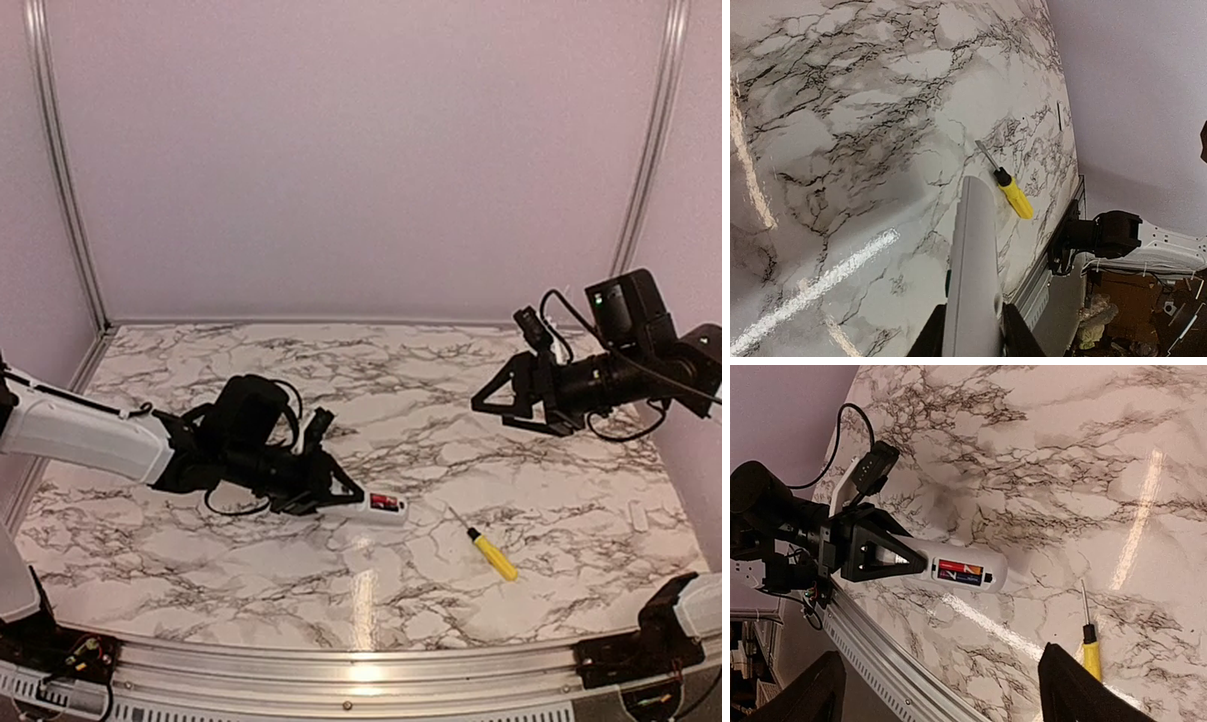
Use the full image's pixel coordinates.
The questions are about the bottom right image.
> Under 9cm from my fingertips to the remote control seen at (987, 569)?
no
